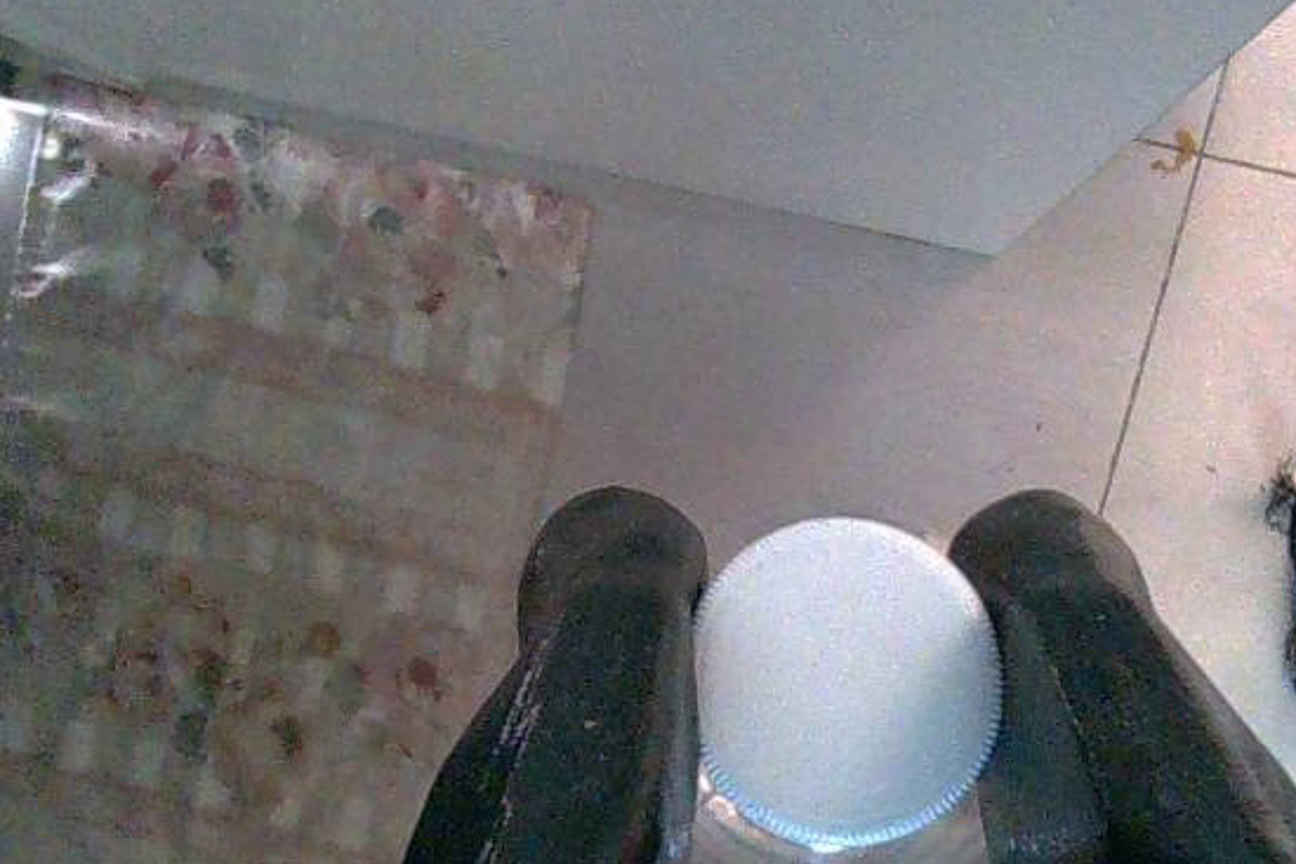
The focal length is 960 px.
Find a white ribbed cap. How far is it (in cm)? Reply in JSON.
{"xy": [844, 641], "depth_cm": 8.6}
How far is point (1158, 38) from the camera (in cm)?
30.5
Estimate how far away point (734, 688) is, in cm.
8.6
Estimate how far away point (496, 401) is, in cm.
65.8
